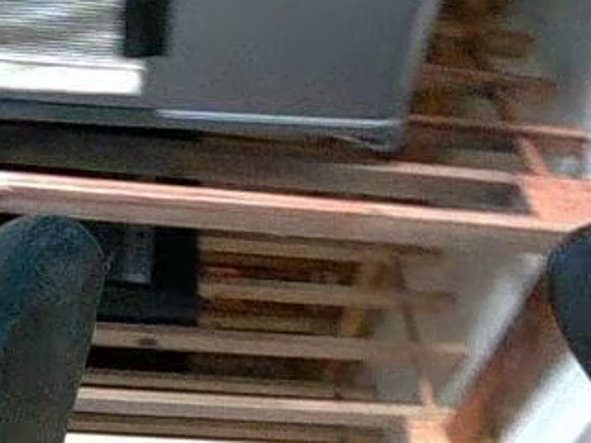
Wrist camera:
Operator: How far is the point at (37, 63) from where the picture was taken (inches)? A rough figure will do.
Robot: 10
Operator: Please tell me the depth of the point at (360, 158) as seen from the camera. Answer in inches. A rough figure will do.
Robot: 12
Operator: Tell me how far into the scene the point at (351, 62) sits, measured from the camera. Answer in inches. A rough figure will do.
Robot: 10
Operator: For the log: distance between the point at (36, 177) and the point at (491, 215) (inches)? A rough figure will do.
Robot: 7
